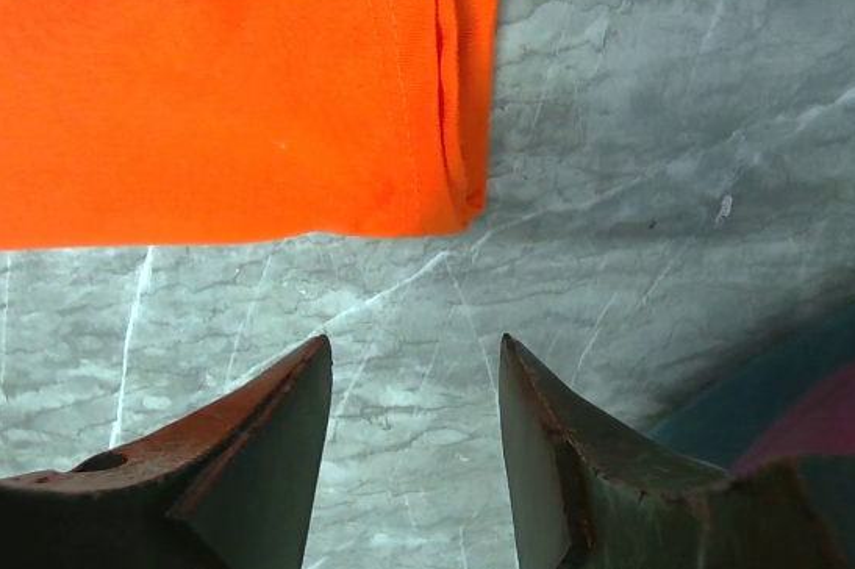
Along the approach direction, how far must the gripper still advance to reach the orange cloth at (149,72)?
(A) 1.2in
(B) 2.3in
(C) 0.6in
B
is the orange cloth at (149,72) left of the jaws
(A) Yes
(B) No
A
